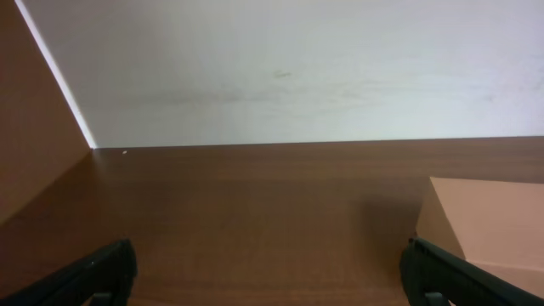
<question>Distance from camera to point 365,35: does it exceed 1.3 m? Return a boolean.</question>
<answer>false</answer>
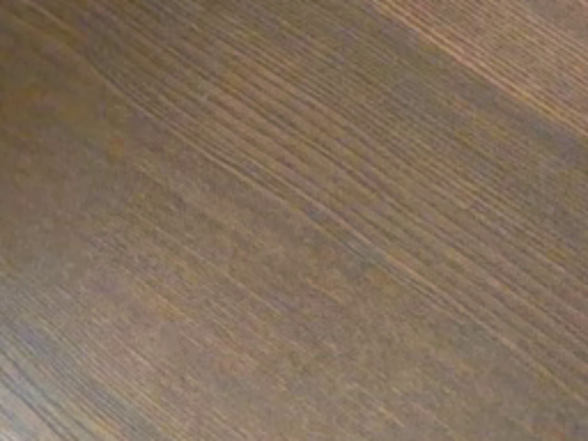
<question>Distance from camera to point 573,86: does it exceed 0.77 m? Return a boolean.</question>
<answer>false</answer>
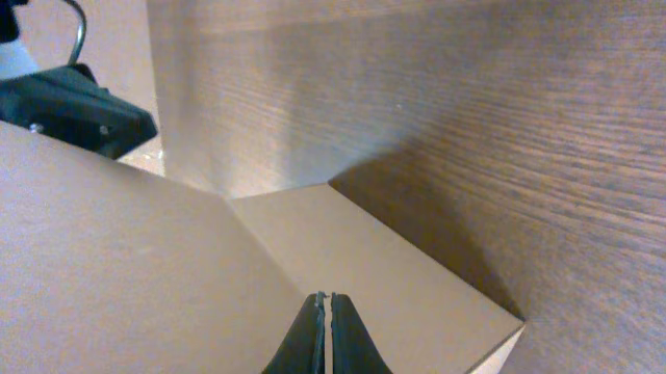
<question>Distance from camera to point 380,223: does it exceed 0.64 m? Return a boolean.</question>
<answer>false</answer>
